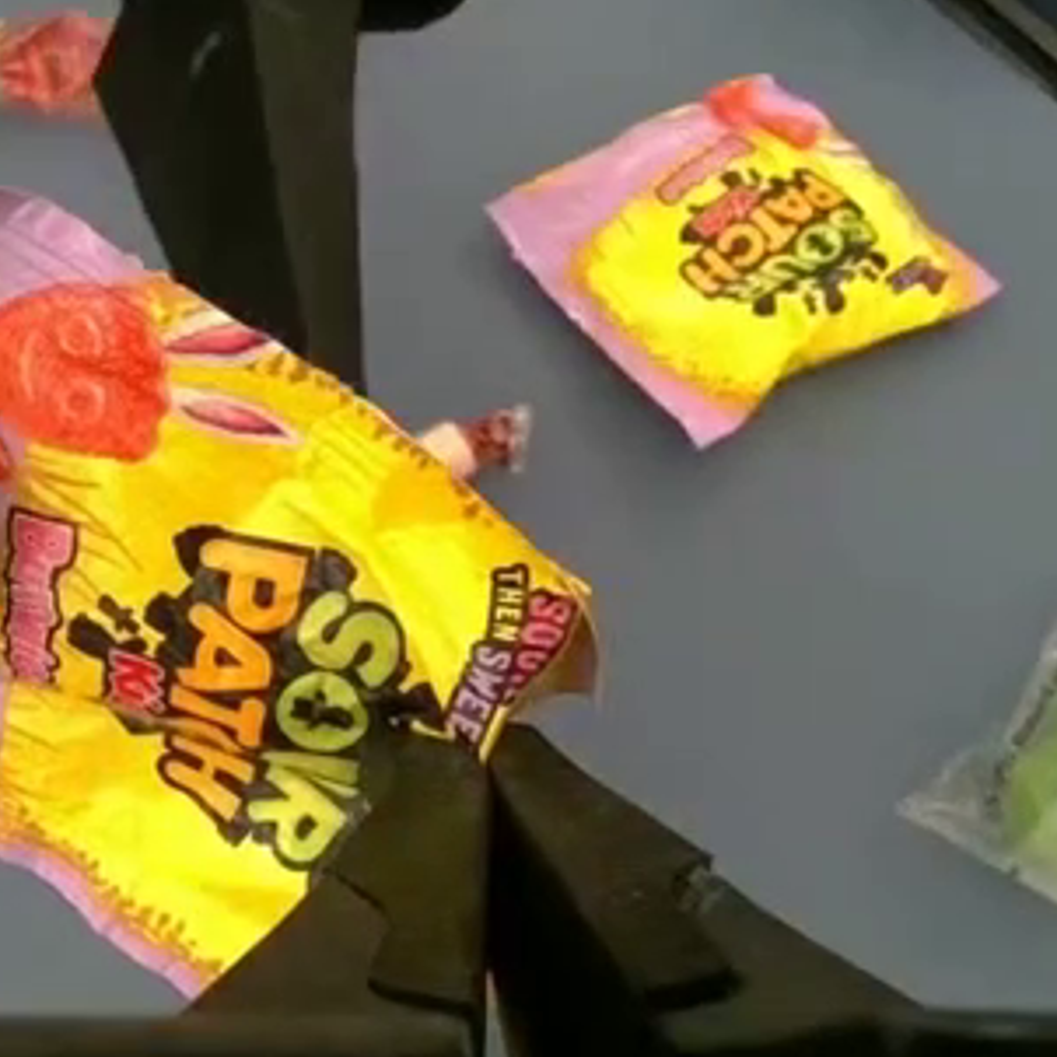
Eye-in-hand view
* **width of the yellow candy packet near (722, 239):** 7 centimeters
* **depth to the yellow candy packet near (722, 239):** 23 centimeters
